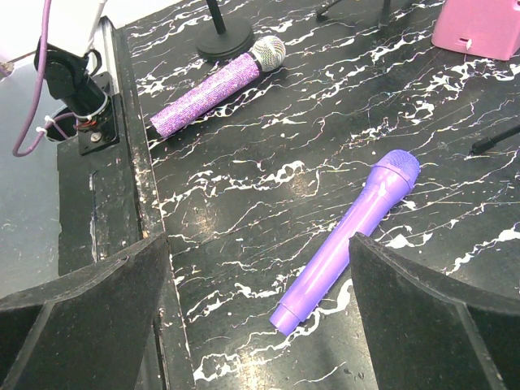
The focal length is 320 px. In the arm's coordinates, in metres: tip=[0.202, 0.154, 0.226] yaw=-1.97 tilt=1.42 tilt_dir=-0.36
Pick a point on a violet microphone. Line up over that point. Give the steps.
Violet microphone: pixel (392, 176)
Spot straight below the gripper: (298, 319)
Error right in the picture ≈ 0.109 m
Error up in the picture ≈ 0.134 m
Picture right, in the arm's axes = (cos(yaw), sin(yaw)) = (cos(-1.97), sin(-1.97)) = (-0.389, -0.921)
Picture up, in the arm's axes = (-sin(yaw), cos(yaw)) = (0.921, -0.389)
Move = error right × picture right + error up × picture up = 0.109 × (-0.389, -0.921) + 0.134 × (0.921, -0.389) = (0.081, -0.153) m
Target = tip + move = (0.202, 0.154) + (0.081, -0.153) = (0.283, 0.001) m
Length of the move = √(0.081² + (-0.153)²) = 0.173 m
Lined up before moving (within 0.02 m)? 0.173 ≥ 0.02, so no
